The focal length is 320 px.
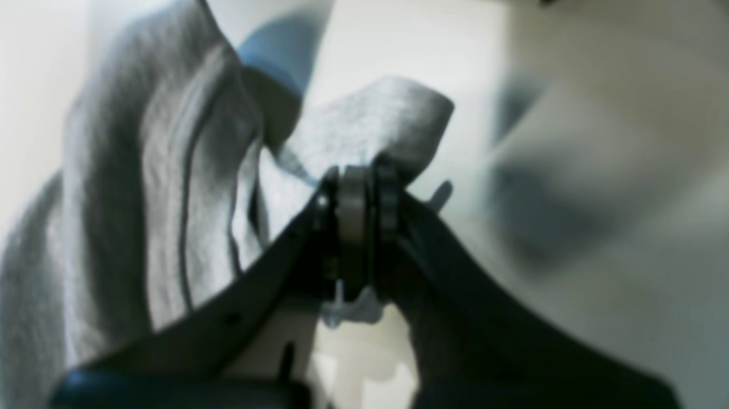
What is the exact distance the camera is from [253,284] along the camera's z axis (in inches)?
2.66

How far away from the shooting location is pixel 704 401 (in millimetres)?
115

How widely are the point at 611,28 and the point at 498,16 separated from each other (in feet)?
0.16

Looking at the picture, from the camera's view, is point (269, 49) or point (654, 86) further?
point (269, 49)

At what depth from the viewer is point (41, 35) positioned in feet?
0.84

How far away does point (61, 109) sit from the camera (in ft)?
0.77

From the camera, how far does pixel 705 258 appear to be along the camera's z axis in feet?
0.40

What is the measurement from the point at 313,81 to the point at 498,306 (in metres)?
0.16

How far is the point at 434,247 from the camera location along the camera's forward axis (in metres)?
0.08

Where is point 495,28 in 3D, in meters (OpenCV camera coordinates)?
(0.063, -0.086, 0.157)

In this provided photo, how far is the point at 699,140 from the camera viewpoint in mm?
129

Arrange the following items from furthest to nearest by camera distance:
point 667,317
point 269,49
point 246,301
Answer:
point 269,49
point 667,317
point 246,301

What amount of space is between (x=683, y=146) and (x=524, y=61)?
0.07m

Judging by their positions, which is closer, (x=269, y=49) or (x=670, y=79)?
(x=670, y=79)

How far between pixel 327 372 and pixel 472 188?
0.360 feet

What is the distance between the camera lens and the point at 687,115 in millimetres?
132

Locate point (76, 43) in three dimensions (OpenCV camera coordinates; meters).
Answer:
(-0.217, -0.122, 0.241)
